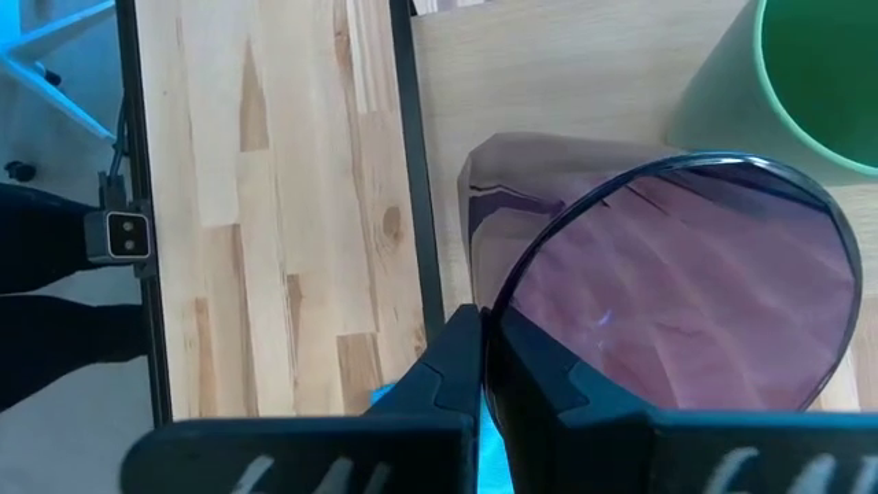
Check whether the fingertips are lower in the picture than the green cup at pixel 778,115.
yes

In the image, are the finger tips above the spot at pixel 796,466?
yes

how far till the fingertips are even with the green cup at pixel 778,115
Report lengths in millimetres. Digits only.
42

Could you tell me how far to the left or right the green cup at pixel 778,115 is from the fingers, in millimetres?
right 88

